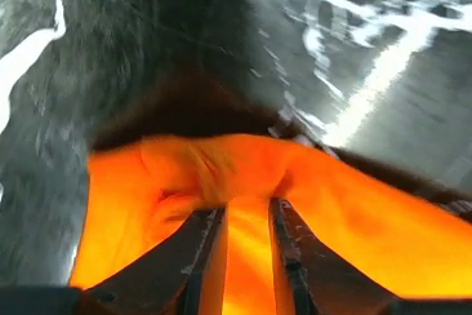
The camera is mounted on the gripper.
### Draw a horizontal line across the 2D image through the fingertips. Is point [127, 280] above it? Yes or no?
No.

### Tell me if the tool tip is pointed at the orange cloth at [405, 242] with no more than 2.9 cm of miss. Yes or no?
No.

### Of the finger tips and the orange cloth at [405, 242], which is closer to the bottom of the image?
The orange cloth at [405, 242].

